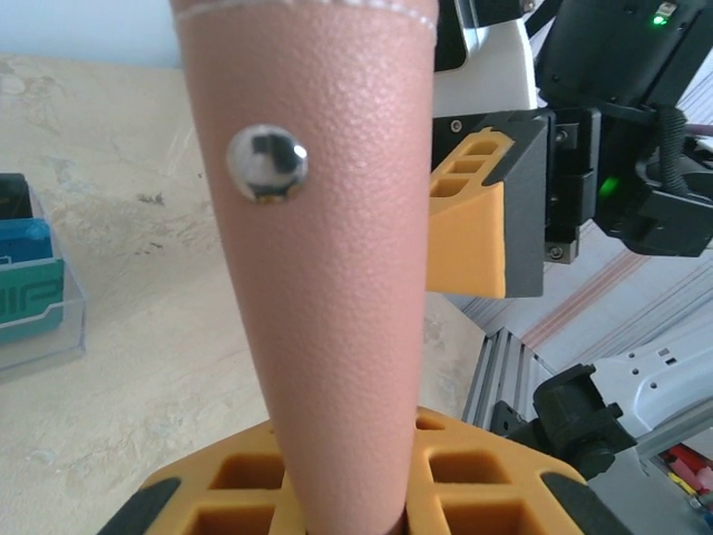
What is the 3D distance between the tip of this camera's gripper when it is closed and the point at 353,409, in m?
0.054

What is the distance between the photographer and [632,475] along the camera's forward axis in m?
0.659

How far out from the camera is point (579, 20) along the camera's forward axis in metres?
0.200

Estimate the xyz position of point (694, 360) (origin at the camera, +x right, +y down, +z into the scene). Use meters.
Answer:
(0.302, 0.084, 0.378)

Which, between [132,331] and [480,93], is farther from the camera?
[132,331]

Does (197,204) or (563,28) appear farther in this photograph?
(197,204)

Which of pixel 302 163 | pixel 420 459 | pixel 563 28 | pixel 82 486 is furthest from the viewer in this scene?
pixel 82 486

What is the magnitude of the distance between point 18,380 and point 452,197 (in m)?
0.310

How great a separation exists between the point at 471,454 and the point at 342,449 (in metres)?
0.035

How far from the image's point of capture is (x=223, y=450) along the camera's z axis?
0.234ft

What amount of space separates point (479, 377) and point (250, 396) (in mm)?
364

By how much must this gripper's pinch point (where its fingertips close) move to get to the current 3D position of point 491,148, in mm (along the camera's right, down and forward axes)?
(46, -73, 50)

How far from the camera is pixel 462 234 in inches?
4.76

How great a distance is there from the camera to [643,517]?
23.33 inches

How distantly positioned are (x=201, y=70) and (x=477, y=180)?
10.3cm

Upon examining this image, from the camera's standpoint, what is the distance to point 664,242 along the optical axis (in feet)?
0.776

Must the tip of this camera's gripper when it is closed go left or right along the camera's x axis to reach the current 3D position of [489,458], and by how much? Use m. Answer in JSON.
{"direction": "right", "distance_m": 0.021}

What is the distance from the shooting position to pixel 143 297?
385mm

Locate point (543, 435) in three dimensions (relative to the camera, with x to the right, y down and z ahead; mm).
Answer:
(198, 177, 447)

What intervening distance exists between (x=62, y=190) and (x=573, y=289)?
2.343 ft

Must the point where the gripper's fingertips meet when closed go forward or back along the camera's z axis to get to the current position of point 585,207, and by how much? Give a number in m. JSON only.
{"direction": "forward", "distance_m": 0.069}

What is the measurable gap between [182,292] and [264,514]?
387 mm

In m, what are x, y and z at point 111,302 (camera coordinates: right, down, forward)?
(-0.202, 0.032, 0.363)

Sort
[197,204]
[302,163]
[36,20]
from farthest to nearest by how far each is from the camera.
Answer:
[36,20] > [197,204] > [302,163]

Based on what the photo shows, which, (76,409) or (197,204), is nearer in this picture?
(76,409)

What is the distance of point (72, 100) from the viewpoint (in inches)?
20.82

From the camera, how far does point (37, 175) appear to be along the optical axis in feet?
1.358
